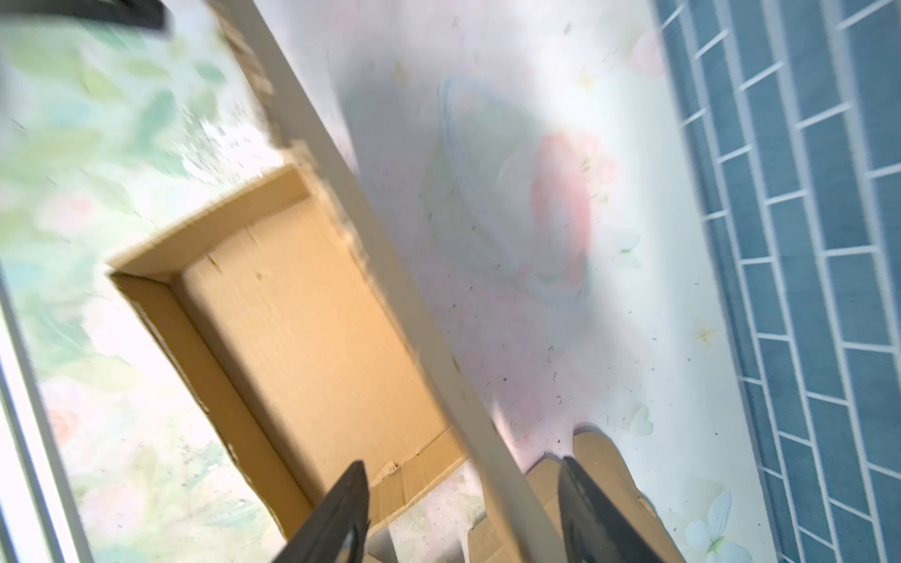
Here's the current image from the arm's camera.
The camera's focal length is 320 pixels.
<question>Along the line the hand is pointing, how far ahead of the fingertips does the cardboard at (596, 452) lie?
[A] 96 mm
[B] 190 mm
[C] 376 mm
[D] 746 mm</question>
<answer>[B]</answer>
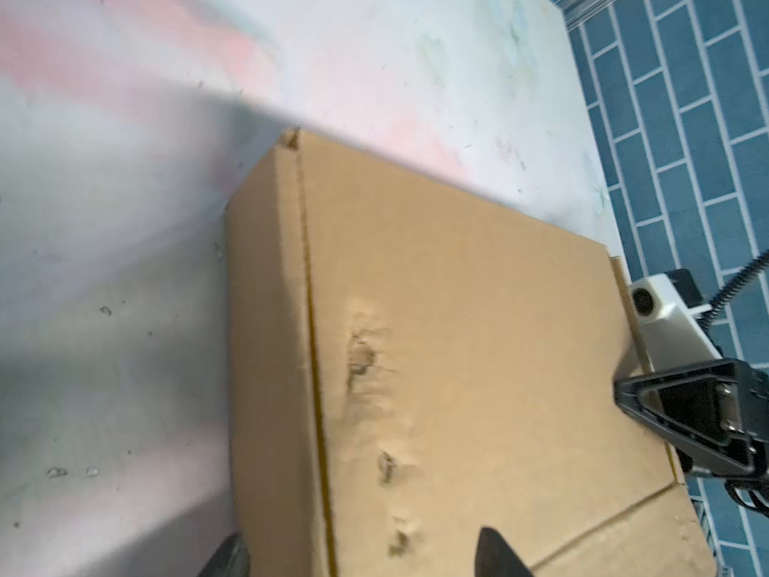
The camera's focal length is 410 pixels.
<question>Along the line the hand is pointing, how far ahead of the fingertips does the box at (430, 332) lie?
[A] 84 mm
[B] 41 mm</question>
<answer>[A]</answer>
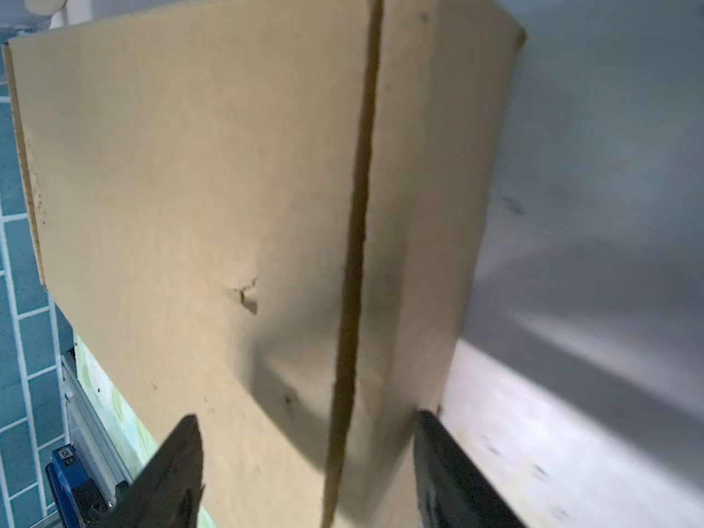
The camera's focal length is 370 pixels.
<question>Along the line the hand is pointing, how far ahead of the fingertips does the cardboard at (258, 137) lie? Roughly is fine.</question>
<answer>20 mm</answer>
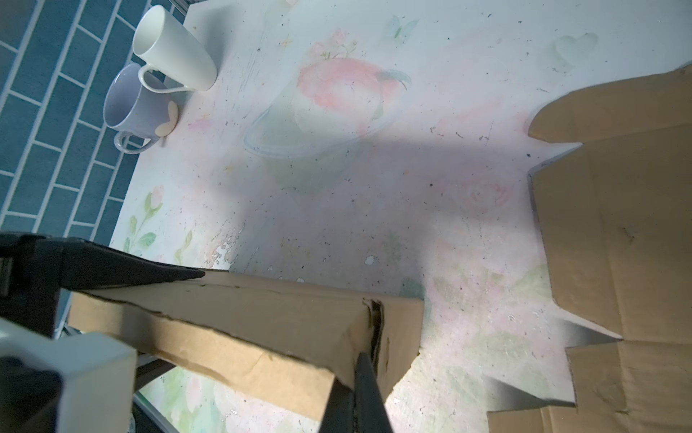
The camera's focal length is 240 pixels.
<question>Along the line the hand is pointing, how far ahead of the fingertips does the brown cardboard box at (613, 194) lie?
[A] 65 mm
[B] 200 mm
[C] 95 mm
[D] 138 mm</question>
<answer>[D]</answer>
